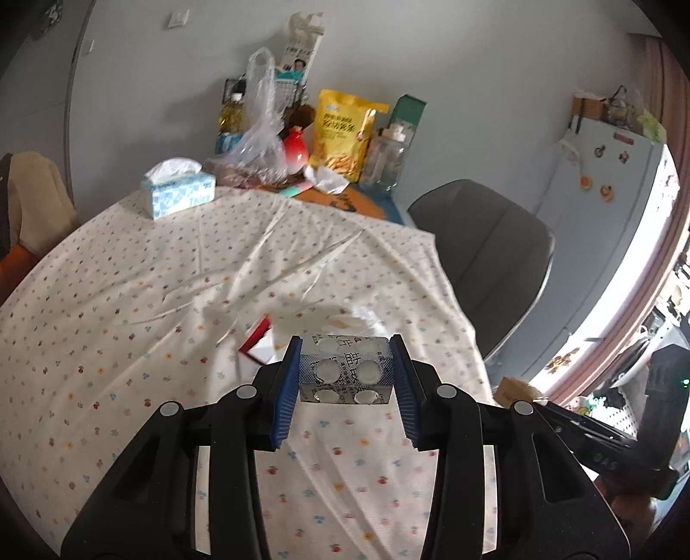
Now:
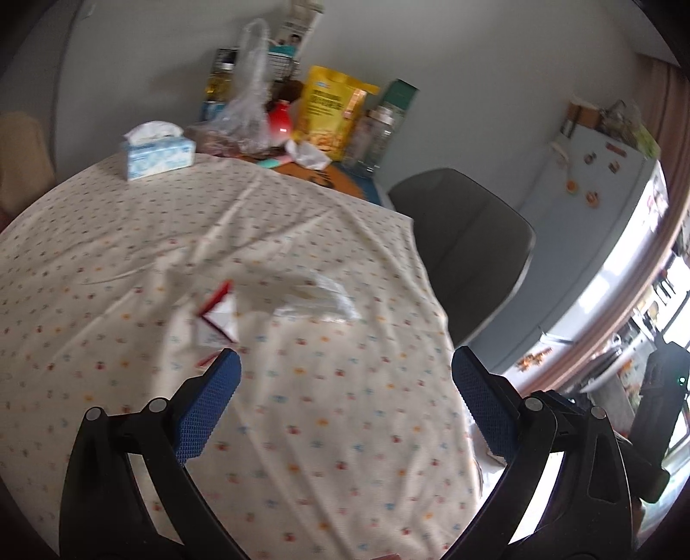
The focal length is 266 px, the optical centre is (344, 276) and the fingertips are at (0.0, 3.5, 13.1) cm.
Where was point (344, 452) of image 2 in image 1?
[385, 467]
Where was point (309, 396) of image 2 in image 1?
[351, 419]
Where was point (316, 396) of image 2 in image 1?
[357, 418]
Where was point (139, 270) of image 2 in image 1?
[177, 310]
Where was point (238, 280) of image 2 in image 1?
[275, 314]
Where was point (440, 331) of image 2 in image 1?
[469, 346]
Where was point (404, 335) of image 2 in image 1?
[436, 354]
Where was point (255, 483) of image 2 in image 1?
[303, 502]
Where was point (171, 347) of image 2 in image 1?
[218, 383]
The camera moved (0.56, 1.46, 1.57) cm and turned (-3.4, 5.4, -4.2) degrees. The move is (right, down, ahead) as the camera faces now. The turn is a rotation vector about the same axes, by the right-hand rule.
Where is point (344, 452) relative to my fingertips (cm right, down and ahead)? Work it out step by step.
Match in image 1: (385, 467)
Lens distortion: too large to triangulate
Depth ≈ 17.3 cm
Right of the camera ≈ 0.0 cm
Down from the camera ≈ 13.7 cm
Offset = (right, down, depth) - fingertips = (0.0, 13.7, 17.3) - (0.0, 3.5, 13.1) = (0.0, 10.2, 4.2) cm
Between the fingers? no
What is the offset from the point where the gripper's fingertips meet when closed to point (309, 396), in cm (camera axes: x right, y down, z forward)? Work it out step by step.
Match in image 1: (351, 419)
Lens distortion: too large to triangulate
Depth ≈ 20.2 cm
Right of the camera ≈ -2.9 cm
Down from the camera ≈ 10.0 cm
Offset = (right, down, depth) - fingertips = (-2.9, 10.0, 20.2) - (0.0, 3.5, 13.1) = (-2.9, 6.5, 7.1) cm
Between the fingers? no
